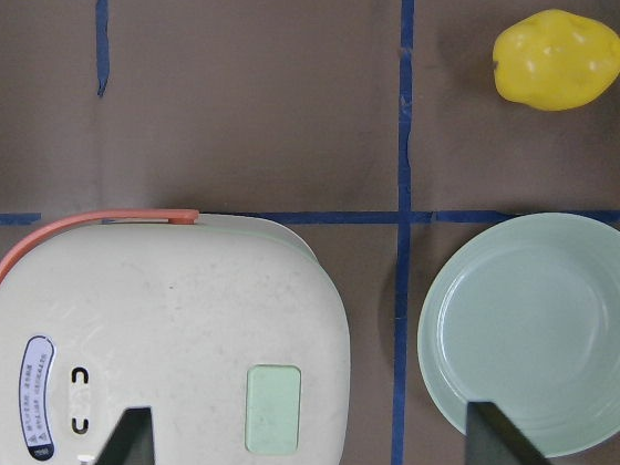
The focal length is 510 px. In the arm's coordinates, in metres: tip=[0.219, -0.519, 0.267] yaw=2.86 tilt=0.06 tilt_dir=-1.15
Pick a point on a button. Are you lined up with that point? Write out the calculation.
Button: pixel (274, 384)
Spot straight below the gripper: (300, 341)
Offset right in the picture ~ -0.013 m
Offset up in the picture ~ -0.020 m
Picture right, in the arm's axes = (cos(yaw), sin(yaw)) = (cos(2.86), sin(2.86)) = (-0.961, 0.278)
Picture up, in the arm's axes = (-sin(yaw), cos(yaw)) = (-0.278, -0.961)
Move = offset right * picture right + offset up * picture up = -0.013 * (-0.961, 0.278) + (-0.020) * (-0.278, -0.961) = (0.018, 0.016) m
New position = tip + move = (0.219, -0.519) + (0.018, 0.016) = (0.237, -0.503) m
Distance to move = sqrt(0.018**2 + 0.016**2) = 0.024 m
Lined up (within 0.02 m)? 0.024 >= 0.02, so no
